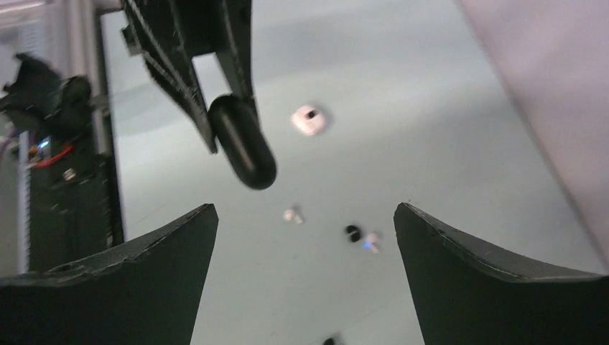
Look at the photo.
How far is pixel column 348, row 283 away from pixel column 395, row 127?
1) 27.3 centimeters 2) 17.8 centimeters
=> 1
Give an estimate of the distance between pixel column 426, row 242 and pixel column 131, row 282.
1) 5.7 centimeters 2) 3.5 centimeters 3) 9.3 centimeters
=> 3
Given 20 centimeters, is pixel column 182, row 253 nearer the camera than that?
1) No 2) Yes
=> 2
Nearer to camera: pixel column 131, row 282, or pixel column 426, row 242?
1) pixel column 131, row 282 2) pixel column 426, row 242
=> 1
Please give distance of pixel column 182, row 253 from pixel column 561, row 232.
1) 100.7 centimeters 2) 35.1 centimeters 3) 59.5 centimeters
=> 3
How far does pixel column 348, row 283 lie from the point of view of this shot?
1) 85.2 centimeters 2) 45.9 centimeters
=> 2
How far away from the viewer does pixel column 561, row 232 sit?
1) 230.2 centimeters 2) 81.9 centimeters 3) 137.3 centimeters 4) 48.8 centimeters
=> 4
